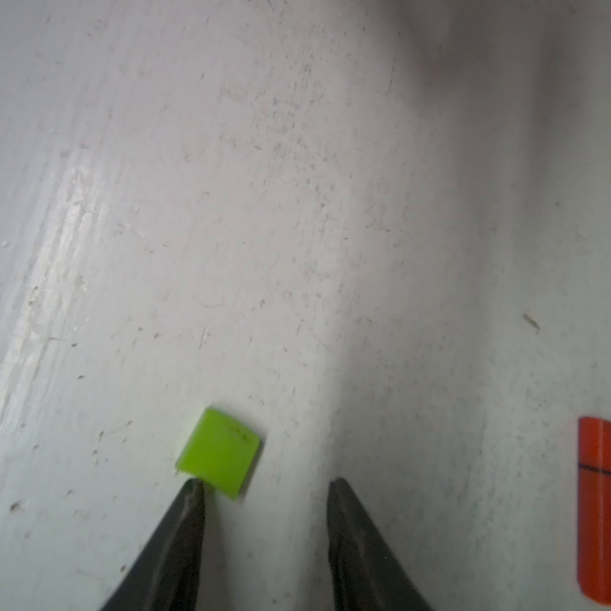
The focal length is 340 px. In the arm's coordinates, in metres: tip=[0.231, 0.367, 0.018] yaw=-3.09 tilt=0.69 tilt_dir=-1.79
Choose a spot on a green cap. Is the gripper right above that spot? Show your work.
Green cap: pixel (219, 453)
Where the gripper would land: (261, 489)
Offset right in the image ~ -0.013 m
Offset up in the image ~ 0.011 m
Image right, in the arm's axes = (cos(yaw), sin(yaw)) = (cos(-3.09), sin(-3.09)) = (-0.999, -0.052)
Image up, in the arm's axes = (-sin(yaw), cos(yaw)) = (0.052, -0.999)
Move = offset right * image right + offset up * image up = -0.013 * (-0.999, -0.052) + 0.011 * (0.052, -0.999) = (0.014, -0.010) m
Goal = tip + move = (0.231, 0.367) + (0.014, -0.010) = (0.245, 0.357) m
Length of the move = sqrt(0.014**2 + (-0.010)**2) = 0.017 m
Lined up (within 0.02 m)? 0.017 < 0.02, so yes
